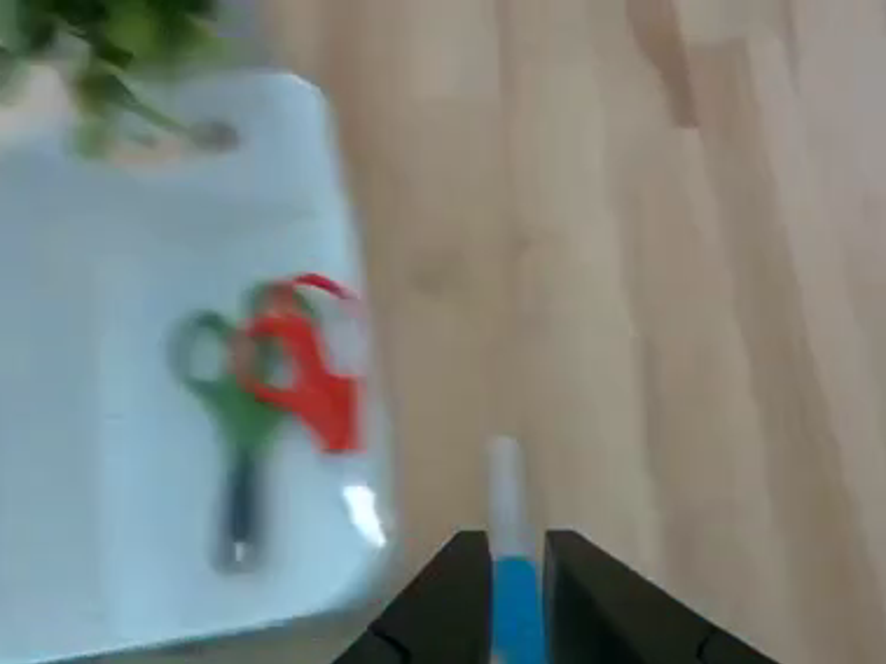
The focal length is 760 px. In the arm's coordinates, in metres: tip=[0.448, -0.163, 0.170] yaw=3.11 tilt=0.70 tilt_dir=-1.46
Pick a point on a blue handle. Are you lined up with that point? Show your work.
Blue handle: pixel (510, 595)
Spot straight below the gripper: (535, 643)
Gap right in the image ≈ -0.009 m
Gap up in the image ≈ 0.018 m
Image right, in the arm's axes = (cos(yaw), sin(yaw)) = (cos(3.11), sin(3.11)) = (-1.000, 0.032)
Image up, in the arm's axes = (-sin(yaw), cos(yaw)) = (-0.032, -1.000)
Move = gap right * image right + gap up * image up = -0.009 * (-1.000, 0.032) + 0.018 * (-0.032, -1.000) = (0.008, -0.018) m
Target = tip + move = (0.448, -0.163) + (0.008, -0.018) = (0.456, -0.181) m
Distance to move = sqrt(0.008^2 + (-0.018)^2) = 0.01970 m
Lined up (within 0.02 m)? 0.01970 < 0.02, so yes
